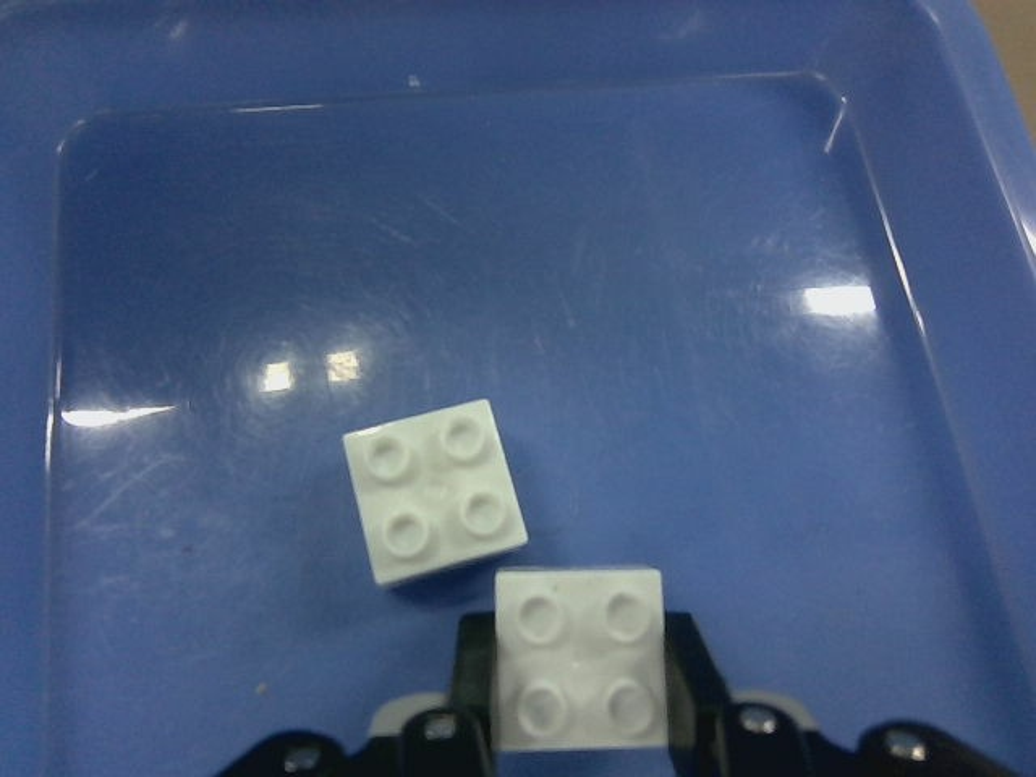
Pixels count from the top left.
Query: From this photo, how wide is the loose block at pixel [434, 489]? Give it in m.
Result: 0.032 meters
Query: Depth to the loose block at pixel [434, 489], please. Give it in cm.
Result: 15.7 centimeters
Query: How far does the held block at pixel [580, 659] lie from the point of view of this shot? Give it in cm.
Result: 14.1 centimeters
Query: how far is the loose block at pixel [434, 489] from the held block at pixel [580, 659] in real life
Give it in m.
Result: 0.044 meters
